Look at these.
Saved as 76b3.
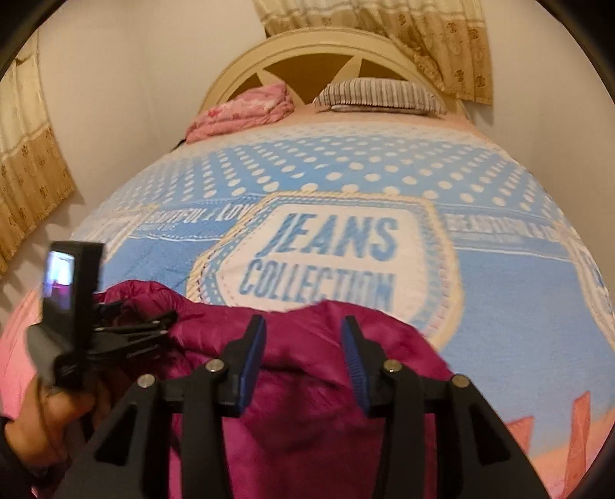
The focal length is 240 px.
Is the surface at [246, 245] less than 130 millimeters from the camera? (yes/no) no
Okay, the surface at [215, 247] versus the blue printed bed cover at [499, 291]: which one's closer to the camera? the blue printed bed cover at [499, 291]
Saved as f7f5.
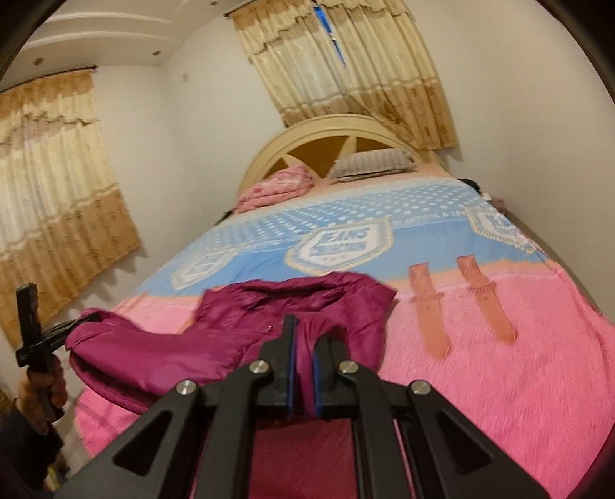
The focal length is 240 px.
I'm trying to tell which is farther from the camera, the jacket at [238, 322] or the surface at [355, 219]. the surface at [355, 219]
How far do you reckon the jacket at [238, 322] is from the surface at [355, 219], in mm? 597 millimeters
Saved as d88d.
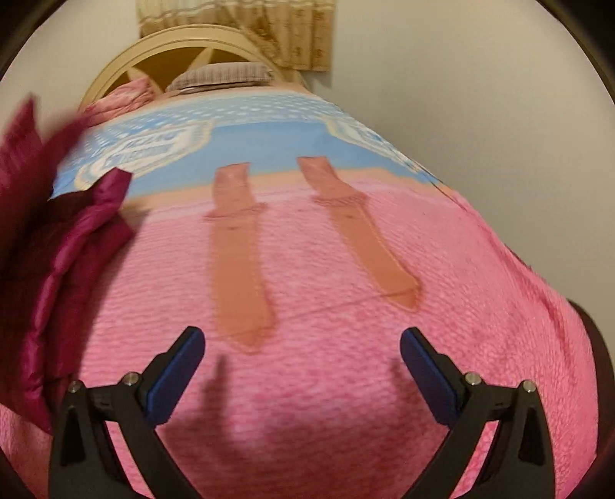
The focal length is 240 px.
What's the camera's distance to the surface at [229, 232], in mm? 213 millimeters
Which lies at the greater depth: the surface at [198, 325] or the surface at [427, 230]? the surface at [427, 230]
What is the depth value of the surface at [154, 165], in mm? 330 millimeters
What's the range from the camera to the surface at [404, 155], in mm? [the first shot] 481 millimeters
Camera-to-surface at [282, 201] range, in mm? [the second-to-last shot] 1639 millimeters
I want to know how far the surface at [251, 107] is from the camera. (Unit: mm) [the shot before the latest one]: 1842 millimeters
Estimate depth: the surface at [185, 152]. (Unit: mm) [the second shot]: 2262 millimeters
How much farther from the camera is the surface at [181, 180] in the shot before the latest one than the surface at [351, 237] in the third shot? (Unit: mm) 2021 millimeters
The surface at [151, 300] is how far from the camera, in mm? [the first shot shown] 234 millimeters
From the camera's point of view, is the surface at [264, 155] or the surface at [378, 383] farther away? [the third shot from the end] the surface at [264, 155]
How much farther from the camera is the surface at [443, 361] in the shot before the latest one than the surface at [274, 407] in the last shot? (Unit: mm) 148 millimeters
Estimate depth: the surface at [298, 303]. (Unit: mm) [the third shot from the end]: 244 millimeters
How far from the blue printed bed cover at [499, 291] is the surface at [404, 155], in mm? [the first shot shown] 403 millimeters
